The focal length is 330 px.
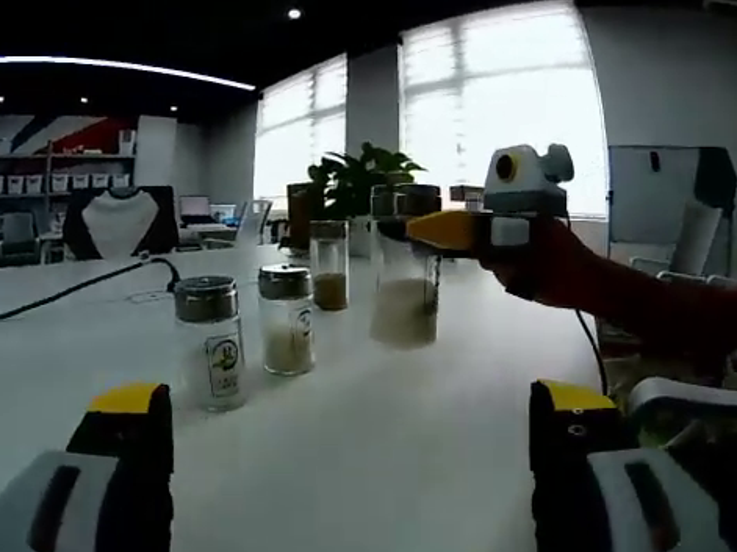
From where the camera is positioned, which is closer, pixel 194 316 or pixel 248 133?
pixel 194 316

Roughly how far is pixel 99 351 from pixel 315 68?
3.893 meters

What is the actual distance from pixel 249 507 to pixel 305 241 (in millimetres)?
1069

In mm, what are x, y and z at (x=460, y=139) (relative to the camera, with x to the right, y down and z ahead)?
(741, -1057, 2368)

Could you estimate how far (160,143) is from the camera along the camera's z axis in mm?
4031

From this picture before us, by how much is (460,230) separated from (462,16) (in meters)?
2.980

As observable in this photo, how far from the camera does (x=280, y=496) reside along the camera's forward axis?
13.0 cm

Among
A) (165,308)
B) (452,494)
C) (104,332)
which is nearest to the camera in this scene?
(452,494)

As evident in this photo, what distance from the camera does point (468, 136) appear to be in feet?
7.616

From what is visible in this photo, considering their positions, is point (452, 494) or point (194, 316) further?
point (194, 316)

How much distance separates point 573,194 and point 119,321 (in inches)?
95.61

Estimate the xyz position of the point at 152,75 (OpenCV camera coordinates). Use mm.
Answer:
(-3003, -2713, 3202)

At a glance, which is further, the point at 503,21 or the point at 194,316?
the point at 503,21

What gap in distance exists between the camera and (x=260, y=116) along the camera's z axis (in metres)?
3.881

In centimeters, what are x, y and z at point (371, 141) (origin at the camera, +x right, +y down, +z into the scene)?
(3.6, -122.6, 283.6)

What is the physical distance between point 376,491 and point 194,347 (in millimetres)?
138

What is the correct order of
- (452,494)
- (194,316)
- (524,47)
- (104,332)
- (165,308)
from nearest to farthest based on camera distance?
(452,494) → (194,316) → (104,332) → (165,308) → (524,47)

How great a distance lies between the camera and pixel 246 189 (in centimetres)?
417.9

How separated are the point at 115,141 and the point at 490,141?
495.3 cm

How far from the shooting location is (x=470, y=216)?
210 mm

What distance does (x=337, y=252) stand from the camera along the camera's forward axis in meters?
0.441

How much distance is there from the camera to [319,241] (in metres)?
0.436

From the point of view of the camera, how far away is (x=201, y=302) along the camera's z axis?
18.5cm
